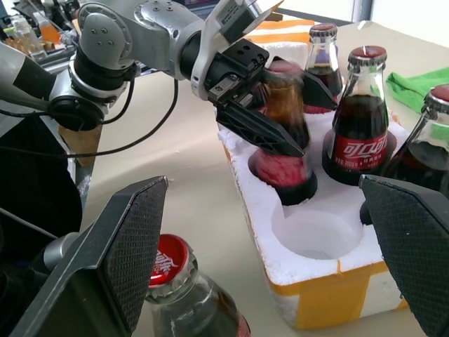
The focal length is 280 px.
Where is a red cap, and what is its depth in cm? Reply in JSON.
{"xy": [172, 258], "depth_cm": 11.9}
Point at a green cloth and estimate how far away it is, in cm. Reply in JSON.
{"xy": [410, 90], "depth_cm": 47.2}
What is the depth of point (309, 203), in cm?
26.2
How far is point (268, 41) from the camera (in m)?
0.522
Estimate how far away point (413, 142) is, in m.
0.180
